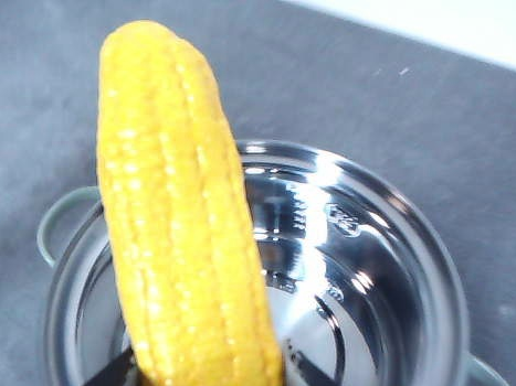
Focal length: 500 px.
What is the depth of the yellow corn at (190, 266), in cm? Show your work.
Real size ≈ 3.3 cm
Opposite edges: (117, 278), (258, 256)
Size in the image = sqrt((258 - 117)^2 + (278 - 256)^2) = 143 px
Distance from the camera = focal length * real size / size in the image = 500 * 3.3 / 143 = 11.5 cm
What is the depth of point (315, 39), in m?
0.575
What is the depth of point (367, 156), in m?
0.486
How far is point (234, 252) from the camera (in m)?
0.115
